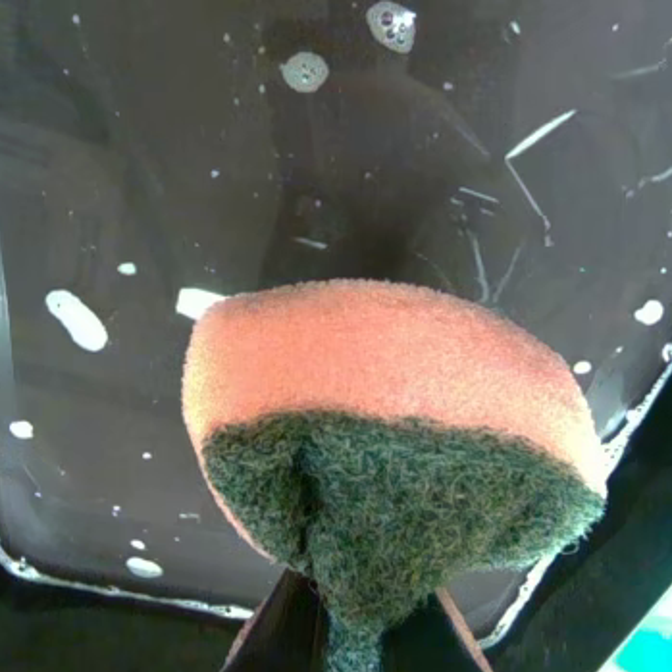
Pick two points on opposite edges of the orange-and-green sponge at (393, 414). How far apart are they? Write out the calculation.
Actual size ≈ 3.9 cm
Edge pixels: (389, 284), (400, 620)
Apparent size = √((400 − 389)² + (620 − 284)²) = 336 px
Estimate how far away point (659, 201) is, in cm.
12.3
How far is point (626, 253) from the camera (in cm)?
13.0
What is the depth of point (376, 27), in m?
0.109
